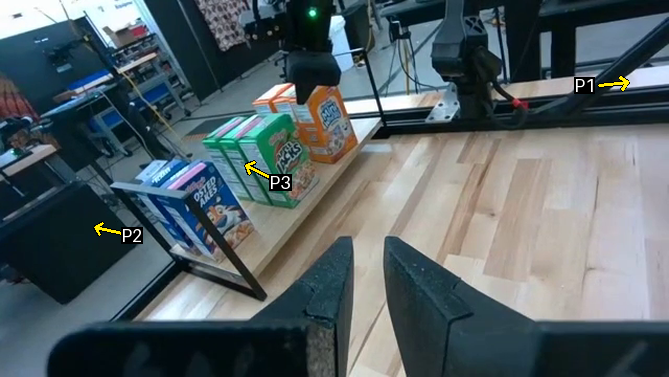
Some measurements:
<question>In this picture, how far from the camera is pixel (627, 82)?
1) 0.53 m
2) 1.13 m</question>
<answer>1</answer>
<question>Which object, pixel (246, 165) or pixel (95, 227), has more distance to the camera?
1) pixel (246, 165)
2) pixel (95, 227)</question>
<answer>2</answer>
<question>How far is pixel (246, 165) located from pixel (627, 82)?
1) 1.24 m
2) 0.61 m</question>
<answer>2</answer>
